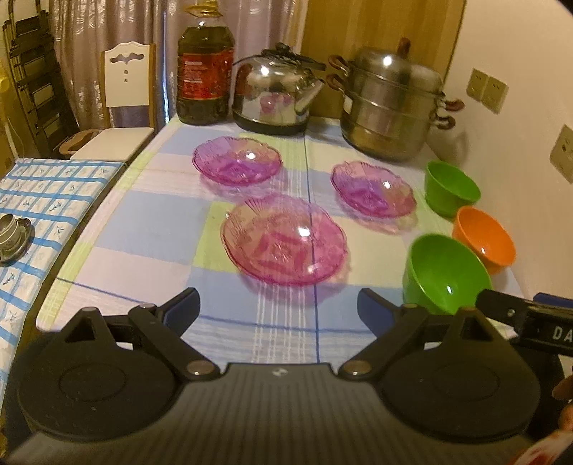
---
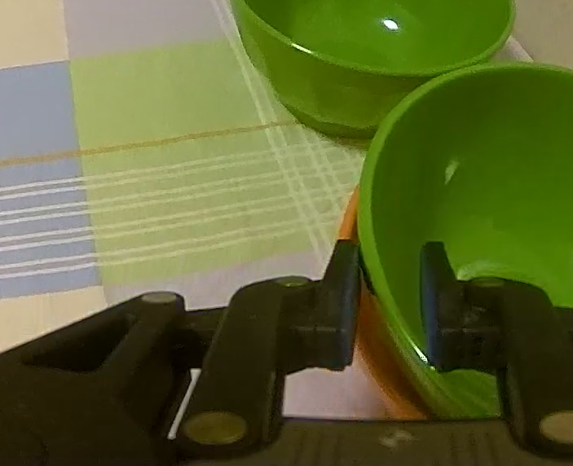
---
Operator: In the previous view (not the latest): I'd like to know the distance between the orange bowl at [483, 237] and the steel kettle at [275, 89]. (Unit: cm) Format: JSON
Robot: {"estimate_cm": 61.1}
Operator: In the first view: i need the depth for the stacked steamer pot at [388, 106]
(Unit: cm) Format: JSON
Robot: {"estimate_cm": 57.9}
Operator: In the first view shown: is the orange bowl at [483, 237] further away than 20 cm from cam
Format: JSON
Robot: {"estimate": true}
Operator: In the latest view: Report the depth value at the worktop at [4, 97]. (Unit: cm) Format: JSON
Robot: {"estimate_cm": 32.2}
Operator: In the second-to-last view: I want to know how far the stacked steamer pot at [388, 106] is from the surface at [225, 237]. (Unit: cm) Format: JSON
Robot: {"estimate_cm": 51.2}
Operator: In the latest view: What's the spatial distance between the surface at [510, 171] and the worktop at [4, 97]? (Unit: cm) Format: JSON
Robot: {"estimate_cm": 27.5}
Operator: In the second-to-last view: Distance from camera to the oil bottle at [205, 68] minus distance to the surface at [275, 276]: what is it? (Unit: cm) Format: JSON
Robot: {"estimate_cm": 20.6}
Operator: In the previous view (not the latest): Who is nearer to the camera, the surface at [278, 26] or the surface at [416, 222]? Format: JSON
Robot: {"estimate": "surface at [416, 222]"}
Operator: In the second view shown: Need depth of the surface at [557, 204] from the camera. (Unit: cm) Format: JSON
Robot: {"estimate_cm": 23.1}
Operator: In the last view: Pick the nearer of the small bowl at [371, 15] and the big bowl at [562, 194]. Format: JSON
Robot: {"estimate": "big bowl"}
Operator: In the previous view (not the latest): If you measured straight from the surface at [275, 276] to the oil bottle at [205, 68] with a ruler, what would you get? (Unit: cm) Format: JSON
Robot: {"estimate_cm": 55.6}
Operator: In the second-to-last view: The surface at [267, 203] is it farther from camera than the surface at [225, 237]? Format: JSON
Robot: {"estimate": true}
